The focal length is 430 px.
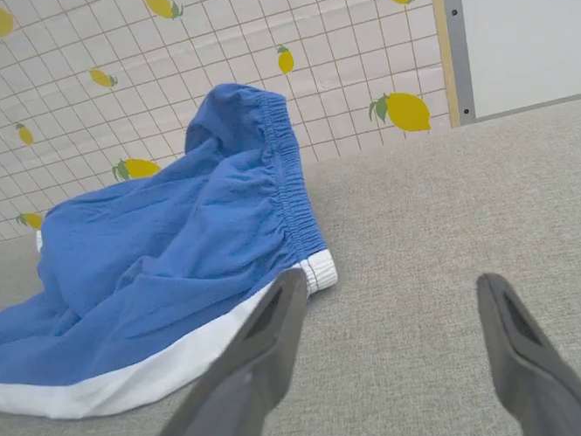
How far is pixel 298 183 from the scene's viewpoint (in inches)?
10.32

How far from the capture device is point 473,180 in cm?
28.0

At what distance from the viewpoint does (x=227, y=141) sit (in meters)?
0.31

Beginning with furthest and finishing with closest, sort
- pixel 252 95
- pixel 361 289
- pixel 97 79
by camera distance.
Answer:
pixel 97 79
pixel 252 95
pixel 361 289

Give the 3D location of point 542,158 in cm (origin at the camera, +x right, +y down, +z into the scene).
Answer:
(17.4, -4.2, 27.6)

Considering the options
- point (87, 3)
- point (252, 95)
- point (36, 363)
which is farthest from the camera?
point (87, 3)

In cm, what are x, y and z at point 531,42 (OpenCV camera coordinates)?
(53.3, -39.5, 89.7)

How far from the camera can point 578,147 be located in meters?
0.27

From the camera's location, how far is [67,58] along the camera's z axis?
92.3 centimetres

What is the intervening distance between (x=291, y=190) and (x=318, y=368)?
0.11m

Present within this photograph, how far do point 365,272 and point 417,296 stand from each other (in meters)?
0.04

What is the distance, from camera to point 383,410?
0.550ft

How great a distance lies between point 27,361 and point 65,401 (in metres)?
0.04

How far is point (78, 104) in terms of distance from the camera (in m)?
0.97

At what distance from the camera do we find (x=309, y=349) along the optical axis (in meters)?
0.21

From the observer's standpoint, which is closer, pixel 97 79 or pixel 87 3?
pixel 87 3

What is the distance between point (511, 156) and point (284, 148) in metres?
0.16

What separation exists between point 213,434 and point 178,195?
0.25 m

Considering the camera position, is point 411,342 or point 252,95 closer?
point 411,342

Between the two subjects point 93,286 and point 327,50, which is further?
point 327,50

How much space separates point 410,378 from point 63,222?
0.803 ft

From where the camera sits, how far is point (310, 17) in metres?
0.80

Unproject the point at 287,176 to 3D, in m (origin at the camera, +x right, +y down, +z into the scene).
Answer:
(-0.001, -0.025, 0.265)
